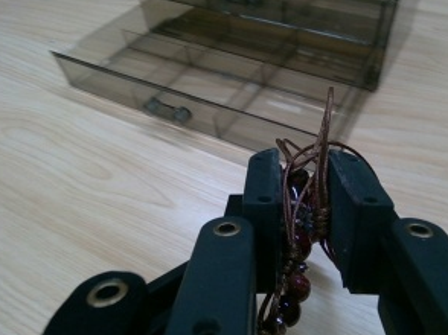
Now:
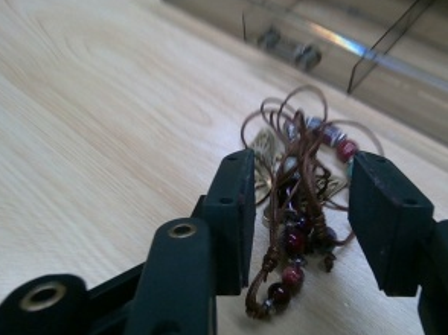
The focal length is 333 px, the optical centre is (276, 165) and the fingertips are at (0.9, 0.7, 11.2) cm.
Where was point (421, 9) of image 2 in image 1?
[275, 67]
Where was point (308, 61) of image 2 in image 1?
[181, 118]
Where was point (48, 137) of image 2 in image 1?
out of view
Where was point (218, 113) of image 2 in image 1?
[116, 168]
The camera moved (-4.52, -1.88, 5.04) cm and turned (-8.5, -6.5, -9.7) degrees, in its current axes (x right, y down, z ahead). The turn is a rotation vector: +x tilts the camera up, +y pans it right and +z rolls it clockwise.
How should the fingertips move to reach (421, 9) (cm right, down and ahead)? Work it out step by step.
Same point in image 1: (275, 67)
Lens distortion: small
Without the rotation = (275, 67) rotated by (8.5, 6.5, 9.7) degrees = (336, 14)
Disparity in x = 336 - 421 = -85 px
Pixels from centre = 336 - 276 = 60 px
Depth = (focal length * move right - pixels from centre * move ahead) / disparity = (333 * (-4.52) - 60 * 5.04) / (-85) = (-1505.16 - 302.4) / (-85) = -1807.56 / (-85) = 21.3 cm
Right of the camera ≈ 9.4 cm
Down from the camera ≈ -10.1 cm
Offset = (right, down, depth) - fingertips = (9.4, -10.1, 21.3) - (0.9, 0.7, 11.2) = (8.5, -10.8, 10.1) cm
Between the fingers? no
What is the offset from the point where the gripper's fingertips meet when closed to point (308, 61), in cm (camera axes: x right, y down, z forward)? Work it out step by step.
Same point in image 1: (181, 118)
Lens distortion: small
Without the rotation = (181, 118) rotated by (8.5, 6.5, 9.7) degrees = (231, 56)
Disparity in x = 231 - 308 = -77 px
Pixels from centre = 231 - 276 = -45 px
Depth = (focal length * move right - pixels from centre * move ahead) / disparity = (333 * (-4.52) - (-45) * 5.04) / (-77) = (-1505.16 - (-226.8)) / (-77) = -1278.36 / (-77) = 16.6 cm
Right of the camera = (x - centre x) * depth / focal length = (308 - 276) * 16.6 / 333 = 1.6 cm
Down from the camera = (y - centre y) * depth / focal length = (61 - 165) * 16.6 / 333 = -5.2 cm
Offset = (right, down, depth) - fingertips = (1.6, -5.2, 16.6) - (0.9, 0.7, 11.2) = (0.7, -5.9, 5.4) cm
Between the fingers? no
